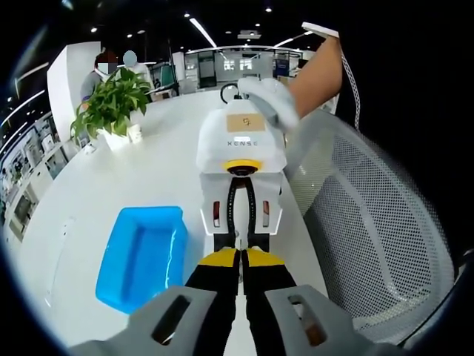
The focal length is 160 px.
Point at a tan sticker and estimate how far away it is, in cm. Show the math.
Pixel: (238, 122)
Edge pixels: (226, 123), (263, 122)
Apparent size = √((263 − 226)² + (123 − 122)²) = 37 px
Actual size ≈ 2.4 cm
Distance = focal length × actual size ÷ apparent size = 160 × 2.4 ÷ 37 = 10.4 cm
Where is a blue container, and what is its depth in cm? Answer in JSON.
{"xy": [144, 255], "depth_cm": 19.8}
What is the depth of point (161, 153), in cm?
45.2
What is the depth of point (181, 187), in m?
0.326
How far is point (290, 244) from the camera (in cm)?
21.7
